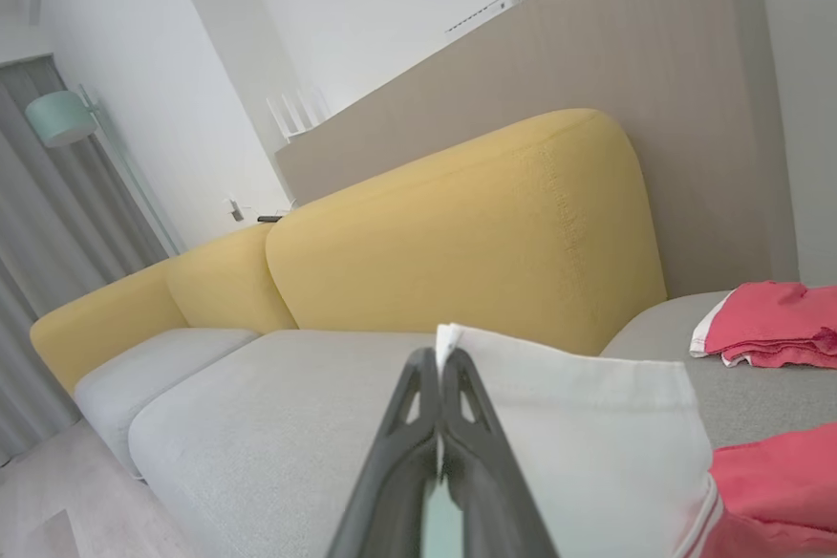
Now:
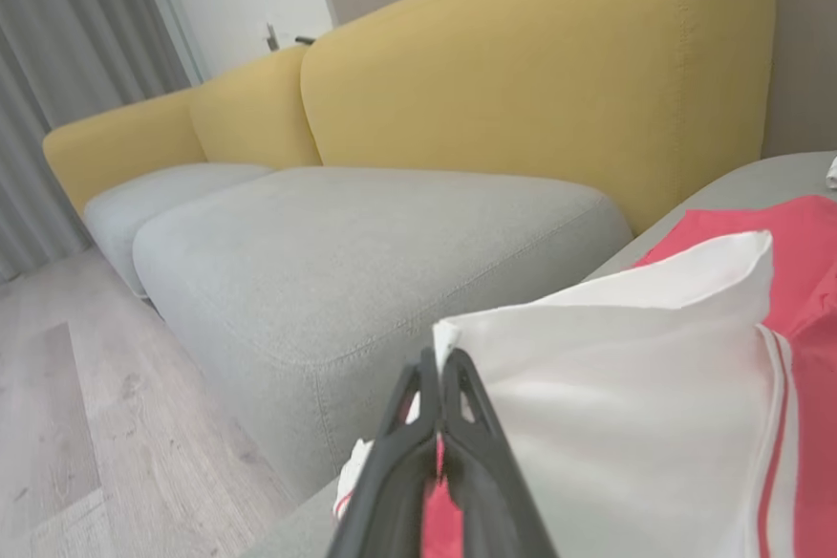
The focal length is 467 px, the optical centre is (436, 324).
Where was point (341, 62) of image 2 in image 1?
[300, 245]
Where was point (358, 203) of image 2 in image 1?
[330, 386]
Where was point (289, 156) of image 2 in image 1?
[265, 319]
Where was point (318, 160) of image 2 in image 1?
[293, 323]
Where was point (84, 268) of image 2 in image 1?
[76, 445]
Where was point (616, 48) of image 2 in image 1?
[518, 237]
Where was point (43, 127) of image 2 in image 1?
[28, 314]
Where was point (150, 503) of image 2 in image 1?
out of view
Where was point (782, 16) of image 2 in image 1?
[650, 175]
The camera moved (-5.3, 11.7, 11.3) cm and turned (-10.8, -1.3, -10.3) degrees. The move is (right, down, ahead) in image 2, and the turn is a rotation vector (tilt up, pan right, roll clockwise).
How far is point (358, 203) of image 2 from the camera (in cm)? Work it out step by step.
In image 1: (330, 386)
Lens distortion: small
Corrected for the turn = (330, 386) rotated by (10.8, 1.3, 10.3) degrees = (340, 279)
Disparity in y = 279 - 203 = 76 px
Pixels from centre = 279 - 324 = -45 px
Depth = (focal length * move down - pixels from centre * move ahead) / disparity = (467 * 11.7 - (-45) * 11.3) / 76 = (5463.9 - (-508.5)) / 76 = 5972.4 / 76 = 78.6 cm
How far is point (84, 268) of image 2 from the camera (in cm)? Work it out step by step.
In image 1: (76, 445)
Lens distortion: too large to triangulate
Depth by eye ≈ 233.3 cm
